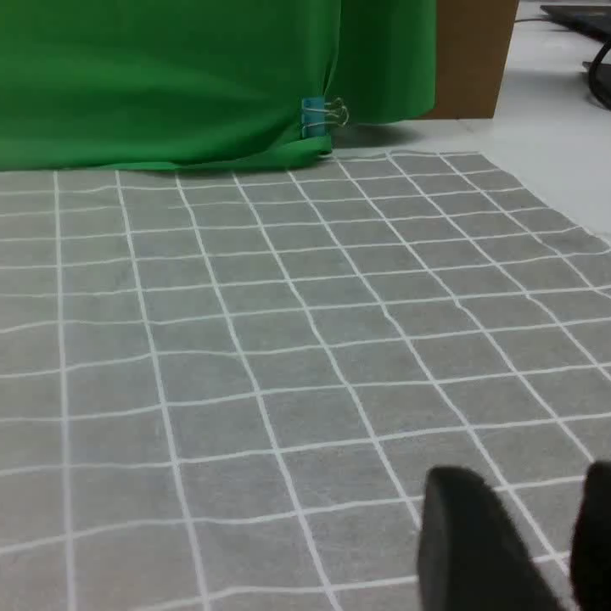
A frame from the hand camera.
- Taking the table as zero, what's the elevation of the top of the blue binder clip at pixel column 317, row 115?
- It reaches 0.042 meters.
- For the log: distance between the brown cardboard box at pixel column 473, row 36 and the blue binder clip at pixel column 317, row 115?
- It comes to 0.185 meters.
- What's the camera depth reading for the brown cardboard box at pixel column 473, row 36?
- Roughly 0.692 meters from the viewpoint.
